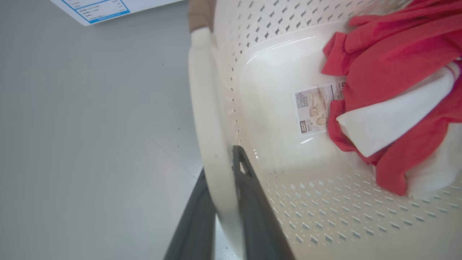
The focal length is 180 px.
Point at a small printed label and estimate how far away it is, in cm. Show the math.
Pixel: (316, 109)
Edges: (318, 87), (325, 130)
Size in the image = √((325 − 318)² + (130 − 87)²) = 44 px
Actual size ≈ 5.5 cm
Depth = focal length × actual size ÷ size in the image = 180 × 5.5 ÷ 44 = 22.5 cm
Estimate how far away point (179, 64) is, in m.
0.24
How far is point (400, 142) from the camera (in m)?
0.15
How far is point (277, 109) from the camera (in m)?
0.21
